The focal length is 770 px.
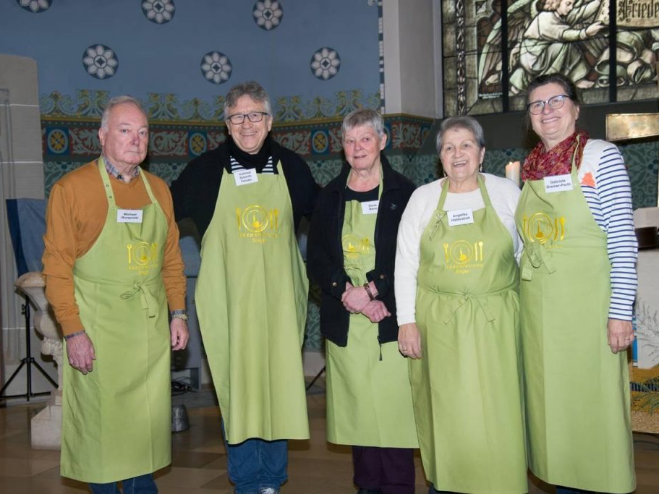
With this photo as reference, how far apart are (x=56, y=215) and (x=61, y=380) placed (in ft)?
7.94

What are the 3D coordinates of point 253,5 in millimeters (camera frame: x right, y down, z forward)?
(-644, -2049, 6490)

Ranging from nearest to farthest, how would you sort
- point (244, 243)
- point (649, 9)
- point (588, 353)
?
point (588, 353)
point (244, 243)
point (649, 9)

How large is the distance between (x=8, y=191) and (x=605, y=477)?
4822mm

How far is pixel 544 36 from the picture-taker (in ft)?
19.9

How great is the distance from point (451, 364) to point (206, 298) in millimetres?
1068

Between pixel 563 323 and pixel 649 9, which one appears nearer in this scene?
pixel 563 323

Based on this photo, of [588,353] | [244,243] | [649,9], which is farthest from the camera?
[649,9]

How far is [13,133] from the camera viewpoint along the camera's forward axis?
5846mm

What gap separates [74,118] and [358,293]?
376cm

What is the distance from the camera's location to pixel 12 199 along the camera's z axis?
5654 millimetres

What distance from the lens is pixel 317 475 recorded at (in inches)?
149

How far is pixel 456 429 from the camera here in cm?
286

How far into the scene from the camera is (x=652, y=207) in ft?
16.5

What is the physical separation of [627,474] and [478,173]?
4.01ft

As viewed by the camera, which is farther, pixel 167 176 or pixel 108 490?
pixel 167 176

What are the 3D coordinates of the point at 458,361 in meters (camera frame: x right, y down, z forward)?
(0.48, 0.42, 2.84)

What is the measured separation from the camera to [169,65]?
6280 mm

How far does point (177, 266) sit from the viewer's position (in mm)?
3156

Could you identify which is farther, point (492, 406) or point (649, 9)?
point (649, 9)

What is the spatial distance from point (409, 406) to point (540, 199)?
1.01 metres

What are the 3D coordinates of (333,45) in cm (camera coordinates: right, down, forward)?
(4, -164, 624)

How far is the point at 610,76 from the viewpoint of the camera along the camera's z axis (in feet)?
19.0
